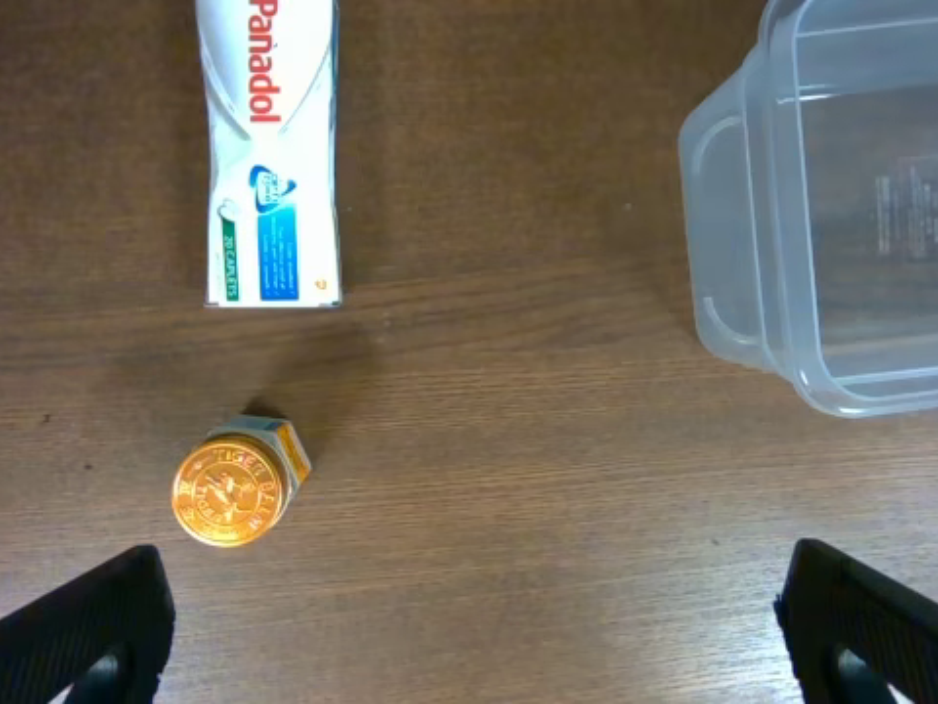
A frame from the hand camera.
Pick the small gold-lidded jar as your reference: is the container at (x=895, y=145) to the left or to the right in the frame?
[1] right
[2] left
=> 1
In the camera image, is the small gold-lidded jar up or down from the container at (x=895, y=145)?
[1] down
[2] up
=> 1
